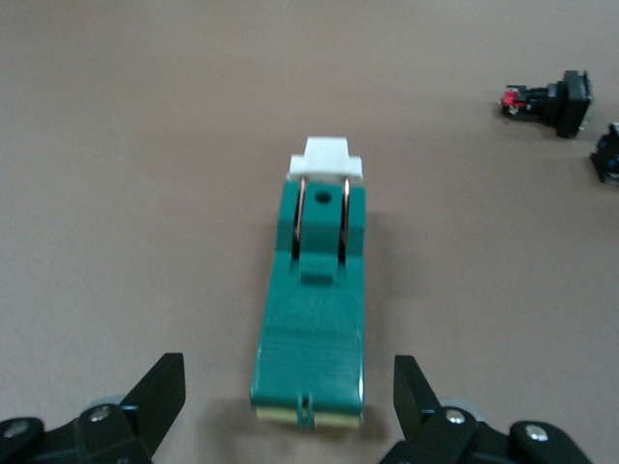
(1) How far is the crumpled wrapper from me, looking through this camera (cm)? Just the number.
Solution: not visible
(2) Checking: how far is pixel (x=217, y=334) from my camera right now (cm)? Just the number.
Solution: 18.4
